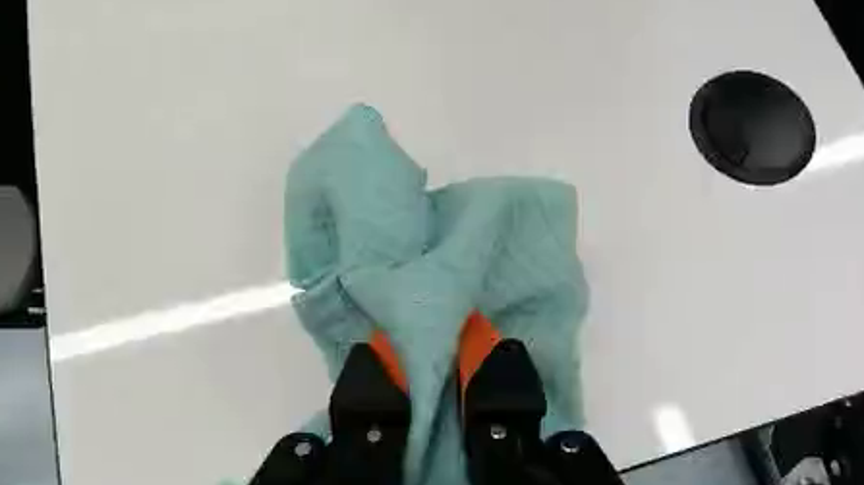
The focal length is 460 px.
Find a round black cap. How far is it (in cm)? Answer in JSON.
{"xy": [752, 126], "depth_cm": 32.7}
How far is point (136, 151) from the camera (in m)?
0.33
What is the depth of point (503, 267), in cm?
17.4
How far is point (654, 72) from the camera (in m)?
0.34
